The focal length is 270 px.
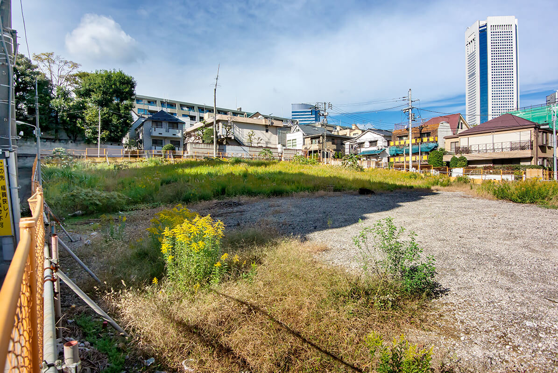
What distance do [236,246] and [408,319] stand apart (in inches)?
98.6

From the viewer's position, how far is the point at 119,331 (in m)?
2.41

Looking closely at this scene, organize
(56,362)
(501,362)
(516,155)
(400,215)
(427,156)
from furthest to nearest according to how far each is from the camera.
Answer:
1. (427,156)
2. (516,155)
3. (400,215)
4. (501,362)
5. (56,362)

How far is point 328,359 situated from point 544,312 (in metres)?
2.32

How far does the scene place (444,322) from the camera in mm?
2549

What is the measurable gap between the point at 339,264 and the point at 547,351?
84.2 inches

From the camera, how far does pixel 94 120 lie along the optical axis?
96.6 ft

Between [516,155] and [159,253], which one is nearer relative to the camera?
[159,253]

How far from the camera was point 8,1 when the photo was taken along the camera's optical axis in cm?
381

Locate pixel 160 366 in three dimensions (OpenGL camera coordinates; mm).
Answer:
(-921, -1398, -2102)

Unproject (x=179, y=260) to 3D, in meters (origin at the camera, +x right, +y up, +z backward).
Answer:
(-1.10, -0.82, -2.98)

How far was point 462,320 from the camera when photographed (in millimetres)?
2586

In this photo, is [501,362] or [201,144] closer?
[501,362]

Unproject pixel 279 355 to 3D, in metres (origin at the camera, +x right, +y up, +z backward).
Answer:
(0.00, -1.30, -2.07)

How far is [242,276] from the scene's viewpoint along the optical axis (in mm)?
3150

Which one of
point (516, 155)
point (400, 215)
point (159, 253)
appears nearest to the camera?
point (159, 253)

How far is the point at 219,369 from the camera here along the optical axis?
1990 mm

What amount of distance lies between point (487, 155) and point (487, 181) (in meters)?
19.6

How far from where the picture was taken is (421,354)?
201cm

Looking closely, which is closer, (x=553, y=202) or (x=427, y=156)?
(x=553, y=202)

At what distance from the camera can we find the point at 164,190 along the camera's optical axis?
9781 mm

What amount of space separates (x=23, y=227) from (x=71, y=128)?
117 ft

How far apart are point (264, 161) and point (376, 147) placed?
84.5 feet
